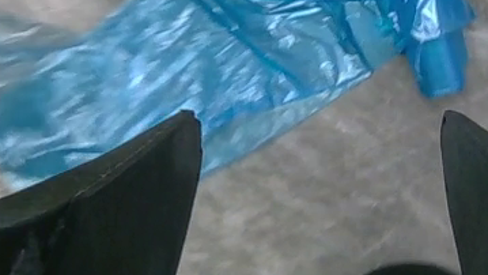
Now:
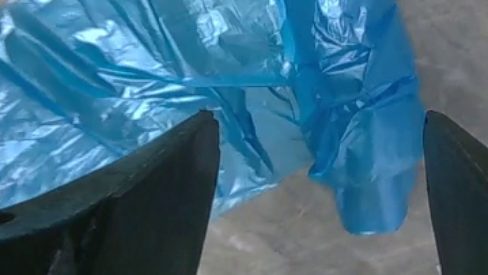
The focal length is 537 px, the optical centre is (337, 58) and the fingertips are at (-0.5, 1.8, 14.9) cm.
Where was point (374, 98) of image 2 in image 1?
out of view
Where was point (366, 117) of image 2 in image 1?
out of view
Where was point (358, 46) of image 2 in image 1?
out of view
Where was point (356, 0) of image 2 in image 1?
out of view
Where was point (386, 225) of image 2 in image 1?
[452, 82]
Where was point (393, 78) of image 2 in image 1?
out of view
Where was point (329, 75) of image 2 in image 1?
out of view
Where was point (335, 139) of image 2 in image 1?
[410, 13]
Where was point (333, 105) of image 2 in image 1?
out of view
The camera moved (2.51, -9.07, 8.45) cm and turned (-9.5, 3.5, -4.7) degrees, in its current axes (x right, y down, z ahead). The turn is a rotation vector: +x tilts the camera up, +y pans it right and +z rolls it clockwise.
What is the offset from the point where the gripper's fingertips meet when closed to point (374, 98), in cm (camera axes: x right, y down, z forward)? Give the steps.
In image 1: out of view, so can't triangulate
Depth ≈ 17.2 cm
Right of the camera = (x − centre x) × depth ÷ focal length = (374 − 337) × 17.2 ÷ 537 = 1.2 cm
Down from the camera = (y − centre y) × depth ÷ focal length = (98 − 58) × 17.2 ÷ 537 = 1.3 cm
Offset = (right, down, depth) − fingertips = (1.2, 1.3, 17.2) − (-0.5, 1.8, 14.9) = (1.7, -0.5, 2.3) cm
Between the fingers? no
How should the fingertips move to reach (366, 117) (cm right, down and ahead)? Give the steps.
In image 1: out of view, so can't triangulate
Depth ≈ 17.1 cm
Right of the camera = (x − centre x) × depth ÷ focal length = (366 − 337) × 17.1 ÷ 537 = 0.9 cm
Down from the camera = (y − centre y) × depth ÷ focal length = (117 − 58) × 17.1 ÷ 537 = 1.9 cm
Offset = (right, down, depth) − fingertips = (0.9, 1.9, 17.1) − (-0.5, 1.8, 14.9) = (1.4, 0.1, 2.2) cm
Between the fingers? maybe
